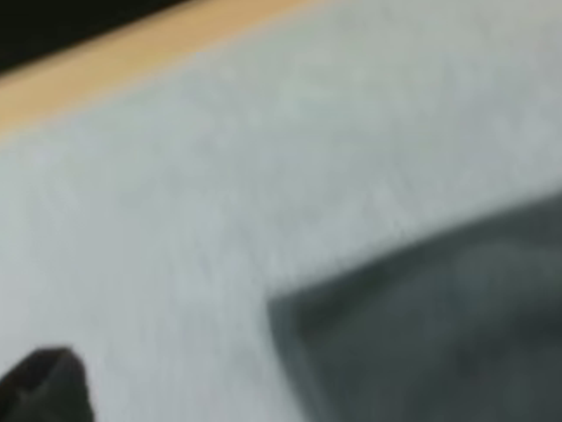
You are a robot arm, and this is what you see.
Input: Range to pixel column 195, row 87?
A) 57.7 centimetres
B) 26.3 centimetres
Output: A
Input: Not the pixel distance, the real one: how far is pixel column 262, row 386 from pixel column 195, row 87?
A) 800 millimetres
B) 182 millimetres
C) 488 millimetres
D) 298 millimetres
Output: B
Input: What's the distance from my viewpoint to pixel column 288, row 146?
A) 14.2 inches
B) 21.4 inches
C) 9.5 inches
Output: B
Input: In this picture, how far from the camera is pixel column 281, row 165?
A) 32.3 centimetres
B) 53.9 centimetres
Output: B
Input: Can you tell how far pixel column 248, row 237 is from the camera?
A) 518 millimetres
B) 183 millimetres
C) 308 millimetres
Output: A
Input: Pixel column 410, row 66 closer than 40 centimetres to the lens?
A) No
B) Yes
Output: A
